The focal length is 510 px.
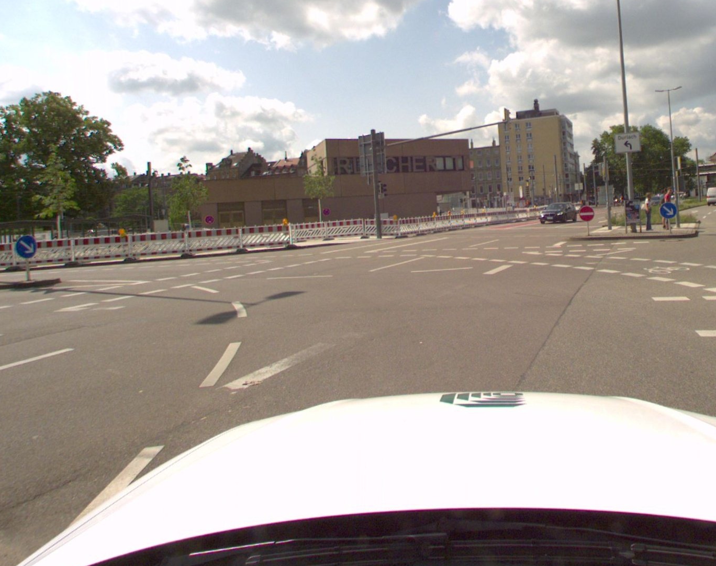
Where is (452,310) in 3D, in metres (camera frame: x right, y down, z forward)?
(1.40, 0.39, 7.35)

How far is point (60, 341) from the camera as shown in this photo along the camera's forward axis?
7616 millimetres

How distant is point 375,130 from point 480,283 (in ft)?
69.1

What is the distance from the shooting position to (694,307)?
6042 mm

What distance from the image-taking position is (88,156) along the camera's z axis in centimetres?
8345

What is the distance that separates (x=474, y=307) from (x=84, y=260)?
2126cm

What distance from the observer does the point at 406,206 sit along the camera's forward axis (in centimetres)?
4327

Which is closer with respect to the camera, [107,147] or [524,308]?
[524,308]

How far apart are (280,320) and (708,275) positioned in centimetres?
754

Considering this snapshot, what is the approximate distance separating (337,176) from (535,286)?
34.4m

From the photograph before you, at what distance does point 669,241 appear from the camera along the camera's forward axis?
14.6m

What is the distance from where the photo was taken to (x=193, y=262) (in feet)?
67.9

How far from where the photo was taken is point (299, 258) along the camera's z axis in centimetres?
1755

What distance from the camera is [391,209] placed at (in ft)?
141

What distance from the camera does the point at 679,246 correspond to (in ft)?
42.8

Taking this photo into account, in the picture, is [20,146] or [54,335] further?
[20,146]

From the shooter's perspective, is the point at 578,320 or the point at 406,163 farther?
the point at 406,163

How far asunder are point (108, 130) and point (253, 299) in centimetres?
8243

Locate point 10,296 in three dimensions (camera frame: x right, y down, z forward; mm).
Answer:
(-7370, 119, 13448)

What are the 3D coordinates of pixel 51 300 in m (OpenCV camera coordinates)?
(-5.78, 0.22, 11.81)

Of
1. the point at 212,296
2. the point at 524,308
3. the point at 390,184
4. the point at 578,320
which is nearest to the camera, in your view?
the point at 578,320

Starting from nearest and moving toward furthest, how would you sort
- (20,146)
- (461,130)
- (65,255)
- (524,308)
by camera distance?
1. (524,308)
2. (461,130)
3. (65,255)
4. (20,146)

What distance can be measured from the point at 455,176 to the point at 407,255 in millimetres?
30365
